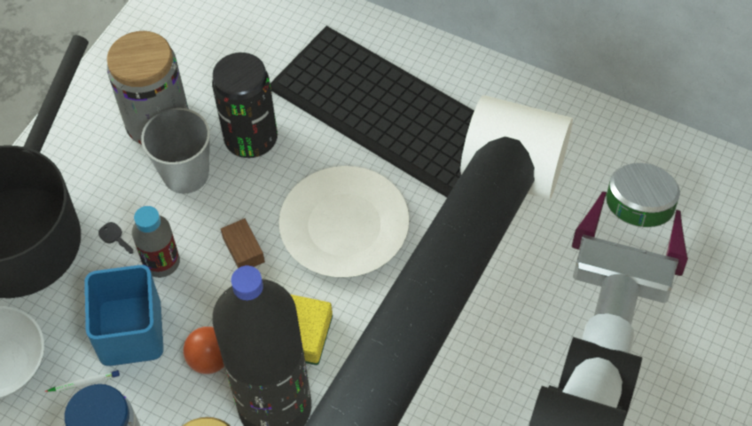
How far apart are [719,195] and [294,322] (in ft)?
2.11

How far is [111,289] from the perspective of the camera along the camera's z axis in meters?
1.60

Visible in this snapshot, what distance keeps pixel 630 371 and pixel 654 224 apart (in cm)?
27.2

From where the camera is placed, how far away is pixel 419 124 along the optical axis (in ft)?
5.71

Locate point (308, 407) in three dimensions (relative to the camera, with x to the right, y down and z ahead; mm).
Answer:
(-79, 227, 1519)

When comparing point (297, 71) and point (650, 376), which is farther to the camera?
point (297, 71)

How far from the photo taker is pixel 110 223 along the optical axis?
168.3 cm

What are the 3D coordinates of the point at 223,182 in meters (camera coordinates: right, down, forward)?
(-0.200, -0.040, 1.716)

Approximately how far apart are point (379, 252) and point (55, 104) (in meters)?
0.45

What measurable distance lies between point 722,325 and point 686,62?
1.092 ft

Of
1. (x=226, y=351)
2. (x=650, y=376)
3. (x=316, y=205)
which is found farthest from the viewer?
(x=316, y=205)

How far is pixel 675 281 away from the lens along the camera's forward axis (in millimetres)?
1622

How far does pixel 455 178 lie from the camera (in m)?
1.69

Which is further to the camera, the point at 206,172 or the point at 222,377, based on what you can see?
the point at 206,172

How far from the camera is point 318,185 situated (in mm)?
1696

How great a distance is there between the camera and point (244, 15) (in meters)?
1.86

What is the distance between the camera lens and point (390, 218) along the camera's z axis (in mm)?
1669
